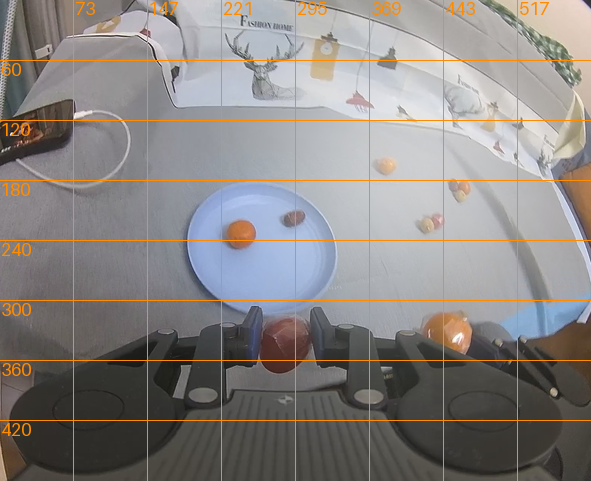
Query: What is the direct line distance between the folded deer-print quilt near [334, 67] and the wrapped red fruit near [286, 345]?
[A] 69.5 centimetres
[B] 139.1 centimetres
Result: A
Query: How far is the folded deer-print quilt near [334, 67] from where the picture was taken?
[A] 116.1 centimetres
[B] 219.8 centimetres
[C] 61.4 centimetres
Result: C
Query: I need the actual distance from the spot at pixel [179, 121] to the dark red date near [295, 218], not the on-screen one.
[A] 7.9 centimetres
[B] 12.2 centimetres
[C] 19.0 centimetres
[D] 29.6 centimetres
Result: D
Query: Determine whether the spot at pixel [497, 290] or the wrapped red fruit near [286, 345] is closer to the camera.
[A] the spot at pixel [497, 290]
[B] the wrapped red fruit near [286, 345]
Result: B
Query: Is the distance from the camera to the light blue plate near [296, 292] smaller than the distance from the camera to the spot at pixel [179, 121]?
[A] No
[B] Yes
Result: B
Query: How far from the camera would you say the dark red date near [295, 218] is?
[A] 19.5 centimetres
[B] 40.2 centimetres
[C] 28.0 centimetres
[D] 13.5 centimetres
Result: B
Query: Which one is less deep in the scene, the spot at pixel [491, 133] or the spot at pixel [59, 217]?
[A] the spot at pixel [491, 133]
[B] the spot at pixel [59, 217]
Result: B
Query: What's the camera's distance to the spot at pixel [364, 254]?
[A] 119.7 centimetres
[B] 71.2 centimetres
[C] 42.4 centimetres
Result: C
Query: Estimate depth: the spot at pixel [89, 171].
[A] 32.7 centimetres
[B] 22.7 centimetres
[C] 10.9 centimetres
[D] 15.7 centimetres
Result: B
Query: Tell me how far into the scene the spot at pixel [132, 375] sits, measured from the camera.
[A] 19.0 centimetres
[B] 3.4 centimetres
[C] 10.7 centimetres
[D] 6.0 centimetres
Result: D
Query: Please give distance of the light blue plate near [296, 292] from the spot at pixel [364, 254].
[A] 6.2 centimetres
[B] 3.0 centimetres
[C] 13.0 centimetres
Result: C
